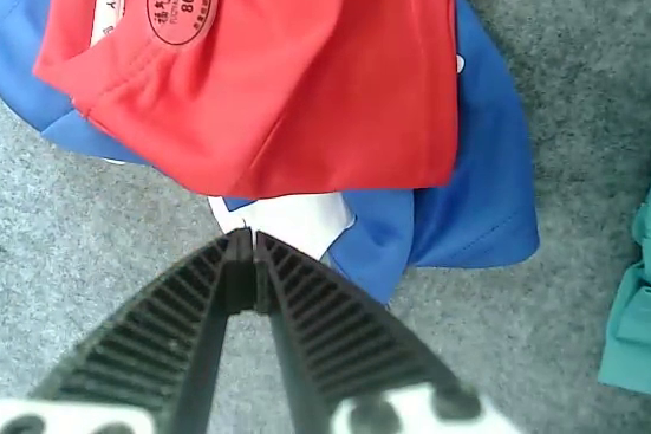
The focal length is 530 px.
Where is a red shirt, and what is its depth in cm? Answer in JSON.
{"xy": [298, 44], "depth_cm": 16.9}
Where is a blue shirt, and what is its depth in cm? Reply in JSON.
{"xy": [475, 199], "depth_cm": 22.7}
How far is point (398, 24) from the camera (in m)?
0.202
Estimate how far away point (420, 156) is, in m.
0.207
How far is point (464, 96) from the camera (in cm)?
22.4
